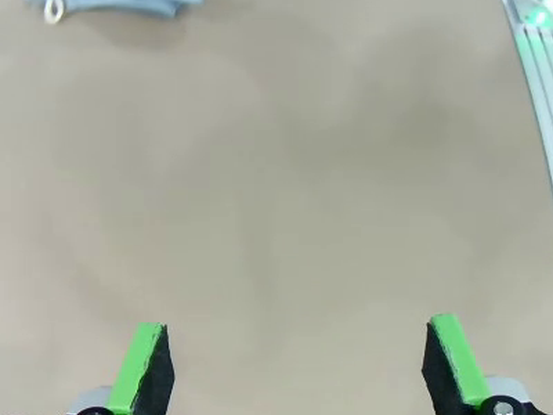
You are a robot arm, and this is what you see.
Guess how far the surface at (371,346) is from the lens.
[A] 36.8 cm
[B] 62.1 cm
A
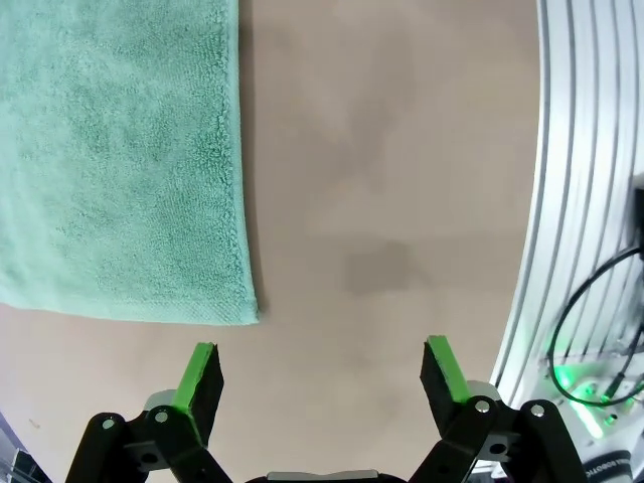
Guess how far the brown table at (404,151) is from the lens.
[A] 23.9 cm
[B] 17.0 cm
B
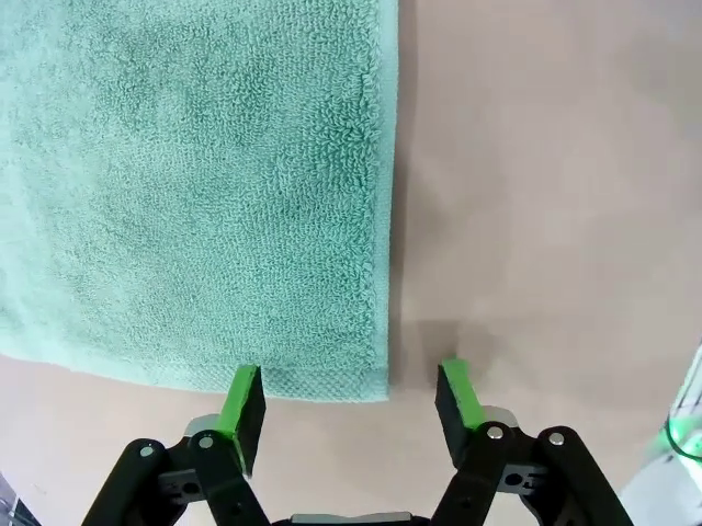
Guess how far the table at (548,164) is from the lens.
[A] 11.6 cm
[B] 5.7 cm
A
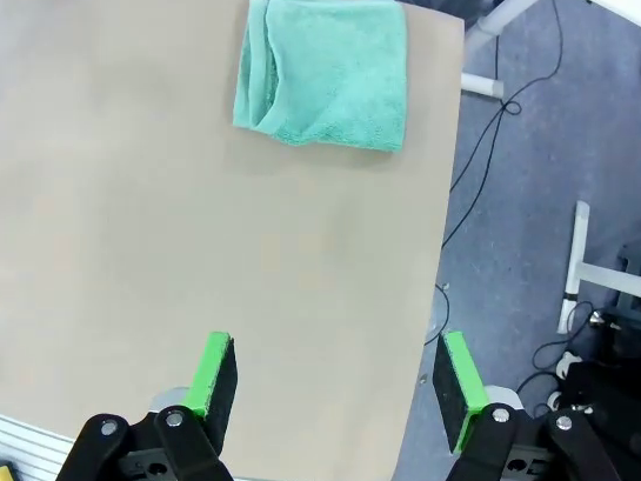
Guess how far the table at (200,246) is from the lens.
[A] 45.4 cm
[B] 27.8 cm
A
